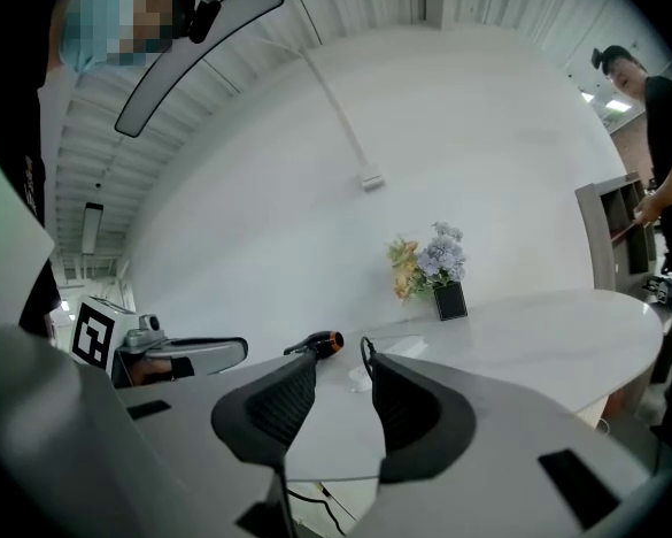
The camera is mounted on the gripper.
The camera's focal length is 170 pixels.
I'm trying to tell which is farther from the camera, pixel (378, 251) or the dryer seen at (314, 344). Pixel (378, 251) is the farther one.
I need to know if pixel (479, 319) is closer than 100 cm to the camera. Yes
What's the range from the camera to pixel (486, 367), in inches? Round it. It's about 10 in away.
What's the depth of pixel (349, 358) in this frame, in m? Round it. Its depth is about 0.51 m.
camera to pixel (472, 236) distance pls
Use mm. Approximately 563 mm.
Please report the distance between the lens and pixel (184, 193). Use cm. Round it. Somewhere near 106 cm.
